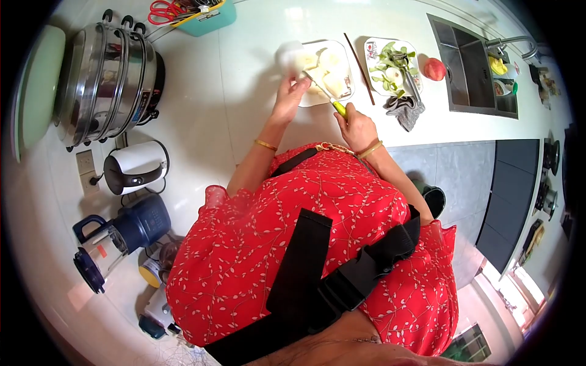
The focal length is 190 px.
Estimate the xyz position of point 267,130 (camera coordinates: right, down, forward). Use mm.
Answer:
(-50, -85, 379)

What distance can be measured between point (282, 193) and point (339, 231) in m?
0.073

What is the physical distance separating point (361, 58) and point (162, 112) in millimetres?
717

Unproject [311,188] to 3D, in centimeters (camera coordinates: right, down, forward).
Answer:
(2.2, 1.8, 20.6)

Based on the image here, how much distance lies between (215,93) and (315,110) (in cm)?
31.9

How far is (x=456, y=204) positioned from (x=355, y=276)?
2067 mm

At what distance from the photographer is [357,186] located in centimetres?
21.0

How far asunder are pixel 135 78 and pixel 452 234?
0.854 meters

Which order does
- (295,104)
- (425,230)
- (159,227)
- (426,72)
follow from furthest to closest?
(159,227) > (426,72) > (295,104) > (425,230)

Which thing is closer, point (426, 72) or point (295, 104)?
point (295, 104)

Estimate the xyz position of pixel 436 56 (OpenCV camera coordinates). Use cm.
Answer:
(52.0, -41.7, 42.3)

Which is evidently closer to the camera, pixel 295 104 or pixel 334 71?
pixel 295 104

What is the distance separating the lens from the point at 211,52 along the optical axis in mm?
488

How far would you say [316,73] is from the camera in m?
0.468

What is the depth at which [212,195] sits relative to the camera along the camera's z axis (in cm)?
29.6

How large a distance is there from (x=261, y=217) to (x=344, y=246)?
0.285 feet

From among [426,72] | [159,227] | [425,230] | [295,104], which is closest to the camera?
[425,230]

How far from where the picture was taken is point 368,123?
0.359 metres

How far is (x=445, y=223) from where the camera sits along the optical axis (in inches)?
55.86

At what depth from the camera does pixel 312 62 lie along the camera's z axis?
45.8 cm

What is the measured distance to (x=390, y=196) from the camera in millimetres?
199

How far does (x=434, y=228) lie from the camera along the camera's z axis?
0.777ft
